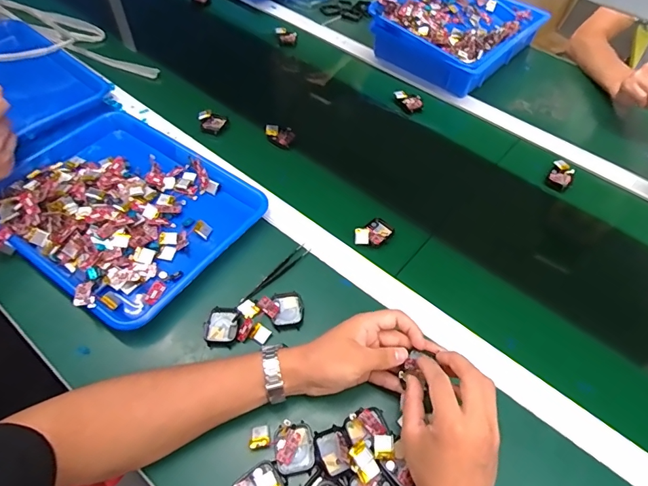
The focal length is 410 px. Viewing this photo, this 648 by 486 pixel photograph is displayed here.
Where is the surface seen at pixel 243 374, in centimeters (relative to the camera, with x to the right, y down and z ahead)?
(-7.6, 12.6, 39.9)

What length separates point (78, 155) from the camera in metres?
0.639

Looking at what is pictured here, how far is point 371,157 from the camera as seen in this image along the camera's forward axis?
1.308 meters

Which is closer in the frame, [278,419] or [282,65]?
[278,419]

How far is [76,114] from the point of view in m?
0.685

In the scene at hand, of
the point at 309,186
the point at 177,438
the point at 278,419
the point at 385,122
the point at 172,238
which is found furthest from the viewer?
the point at 385,122

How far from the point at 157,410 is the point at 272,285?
7.69 inches

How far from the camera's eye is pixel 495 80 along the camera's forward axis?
0.793 metres

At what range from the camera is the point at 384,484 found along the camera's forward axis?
391 millimetres

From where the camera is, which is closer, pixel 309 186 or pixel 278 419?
pixel 278 419

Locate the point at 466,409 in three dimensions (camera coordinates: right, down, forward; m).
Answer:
(0.120, 0.140, 0.340)

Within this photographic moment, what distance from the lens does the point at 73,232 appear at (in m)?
0.520

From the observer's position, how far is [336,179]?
0.761m

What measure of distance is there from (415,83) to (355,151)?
0.530m

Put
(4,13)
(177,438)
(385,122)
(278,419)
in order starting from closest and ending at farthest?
(177,438), (278,419), (4,13), (385,122)

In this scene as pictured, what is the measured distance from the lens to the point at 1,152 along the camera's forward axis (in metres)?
0.500

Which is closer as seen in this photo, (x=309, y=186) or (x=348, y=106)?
(x=309, y=186)

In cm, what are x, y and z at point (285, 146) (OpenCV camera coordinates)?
(-6.1, -15.7, 67.1)

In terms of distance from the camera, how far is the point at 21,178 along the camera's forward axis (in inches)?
23.09

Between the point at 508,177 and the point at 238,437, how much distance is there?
0.992 metres

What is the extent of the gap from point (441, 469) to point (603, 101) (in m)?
0.857

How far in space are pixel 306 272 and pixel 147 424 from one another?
0.810ft

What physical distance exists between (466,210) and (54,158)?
3.323ft
